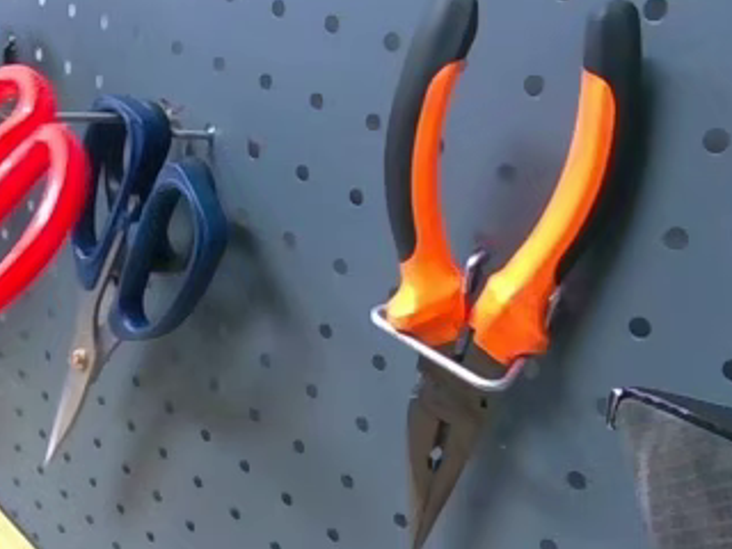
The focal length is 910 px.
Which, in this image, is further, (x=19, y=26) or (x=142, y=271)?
(x=19, y=26)

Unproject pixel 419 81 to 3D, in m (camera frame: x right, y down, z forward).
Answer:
(0.012, -0.044, 0.215)

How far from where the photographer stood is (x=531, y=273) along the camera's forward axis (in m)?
0.227

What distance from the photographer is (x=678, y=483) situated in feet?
0.319

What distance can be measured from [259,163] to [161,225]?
0.039 meters

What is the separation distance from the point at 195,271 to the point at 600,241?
115 mm

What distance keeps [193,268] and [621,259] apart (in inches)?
4.72

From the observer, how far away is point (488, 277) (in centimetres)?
25.7

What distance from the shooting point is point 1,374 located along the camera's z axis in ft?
1.548

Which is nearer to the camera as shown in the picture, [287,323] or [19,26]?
[287,323]

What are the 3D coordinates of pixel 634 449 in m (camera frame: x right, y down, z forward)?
(0.031, 0.020, 0.108)

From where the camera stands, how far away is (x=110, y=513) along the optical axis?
41.7 centimetres

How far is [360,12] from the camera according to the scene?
0.883 ft

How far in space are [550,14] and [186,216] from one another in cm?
12.9

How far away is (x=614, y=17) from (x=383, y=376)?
4.90 inches

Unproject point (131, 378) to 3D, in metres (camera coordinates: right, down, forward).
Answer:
(-0.102, 0.045, 0.382)

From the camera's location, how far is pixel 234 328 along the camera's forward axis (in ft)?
1.078

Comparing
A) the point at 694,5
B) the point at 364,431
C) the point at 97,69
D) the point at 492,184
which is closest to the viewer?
the point at 694,5

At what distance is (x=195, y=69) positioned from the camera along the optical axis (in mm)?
319

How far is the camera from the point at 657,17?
222 mm

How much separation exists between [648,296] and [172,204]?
0.146 m

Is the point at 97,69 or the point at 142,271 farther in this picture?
the point at 97,69

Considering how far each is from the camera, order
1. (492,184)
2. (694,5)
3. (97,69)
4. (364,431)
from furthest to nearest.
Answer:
(97,69) > (364,431) > (492,184) > (694,5)
